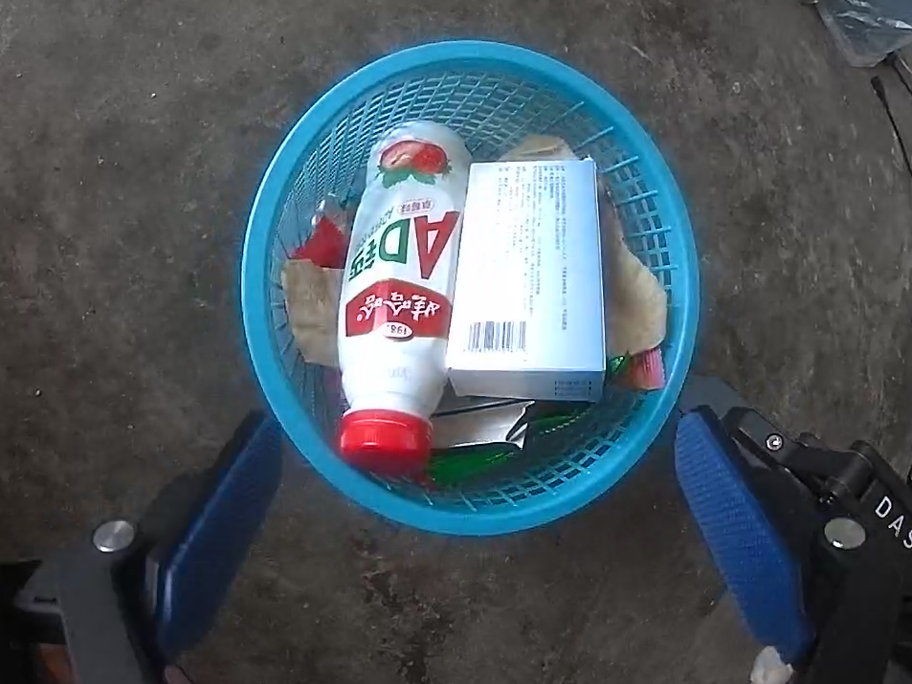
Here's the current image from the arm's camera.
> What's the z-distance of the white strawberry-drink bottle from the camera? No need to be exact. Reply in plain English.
From the lens, the white strawberry-drink bottle is about 273 millimeters away.
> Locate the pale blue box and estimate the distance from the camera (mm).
(532,279), 286 millimeters
